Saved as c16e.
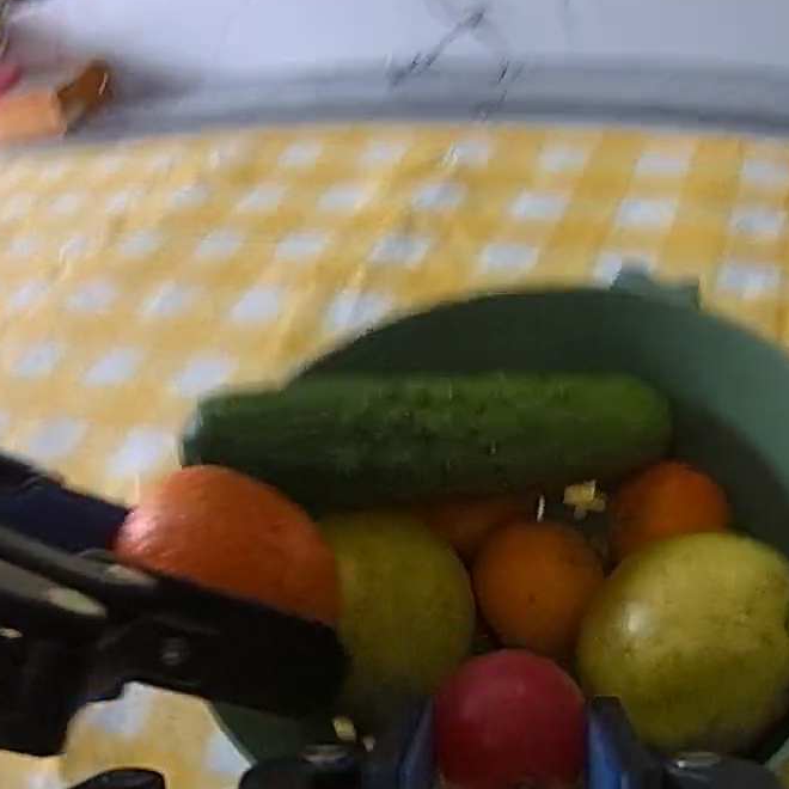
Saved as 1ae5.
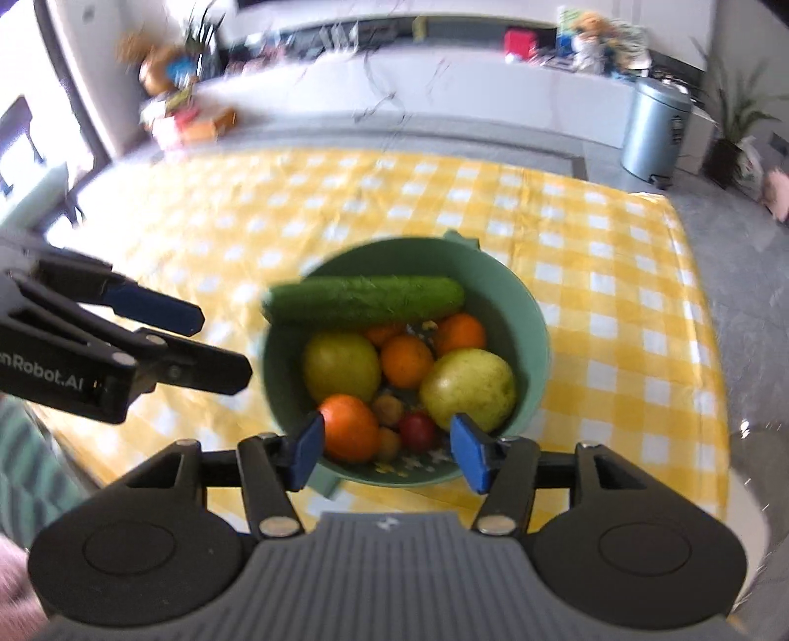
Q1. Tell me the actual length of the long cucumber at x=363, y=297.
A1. 15.2cm

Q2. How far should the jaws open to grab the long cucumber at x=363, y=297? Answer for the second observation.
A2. 3.7cm

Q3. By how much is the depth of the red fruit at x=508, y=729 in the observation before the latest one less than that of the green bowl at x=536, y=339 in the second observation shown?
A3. 10.3cm

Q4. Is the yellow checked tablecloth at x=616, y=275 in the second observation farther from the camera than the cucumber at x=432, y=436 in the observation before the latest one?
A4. yep

